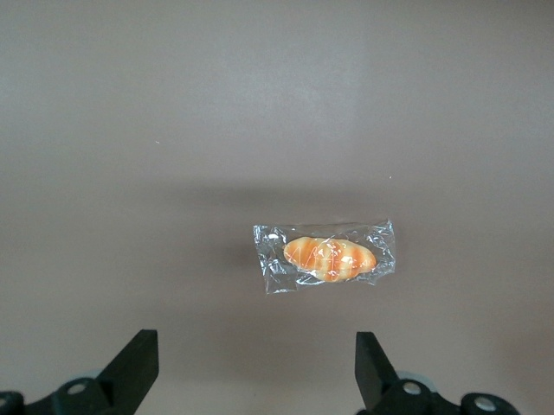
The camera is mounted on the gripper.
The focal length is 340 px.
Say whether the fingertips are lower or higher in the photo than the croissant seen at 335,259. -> lower
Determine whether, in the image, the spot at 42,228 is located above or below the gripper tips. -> above
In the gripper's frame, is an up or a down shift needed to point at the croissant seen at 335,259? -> down
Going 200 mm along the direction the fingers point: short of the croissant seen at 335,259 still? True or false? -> true
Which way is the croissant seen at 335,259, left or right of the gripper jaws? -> right
